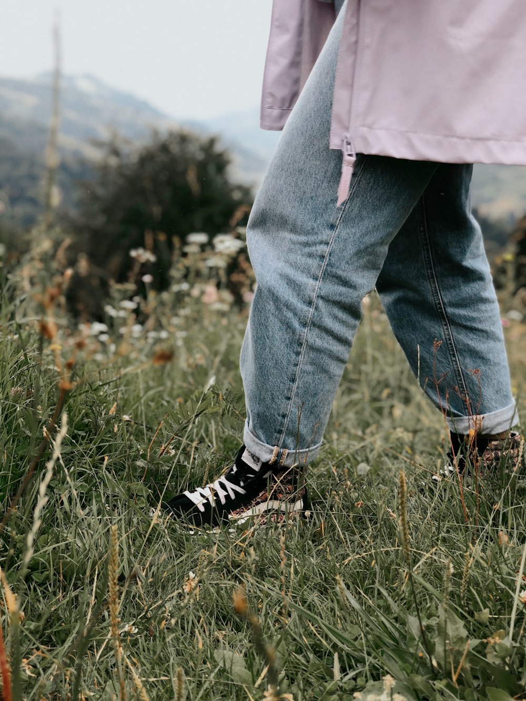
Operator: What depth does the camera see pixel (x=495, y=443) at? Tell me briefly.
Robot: Depth: 1.9 metres.
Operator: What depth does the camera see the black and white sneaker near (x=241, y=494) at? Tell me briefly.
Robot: Depth: 1.8 metres.
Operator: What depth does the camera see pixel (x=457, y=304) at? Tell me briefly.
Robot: Depth: 1.9 metres.
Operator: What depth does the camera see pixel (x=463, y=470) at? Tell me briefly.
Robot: Depth: 1.9 metres.
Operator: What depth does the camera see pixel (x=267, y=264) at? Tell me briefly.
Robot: Depth: 1.7 metres.
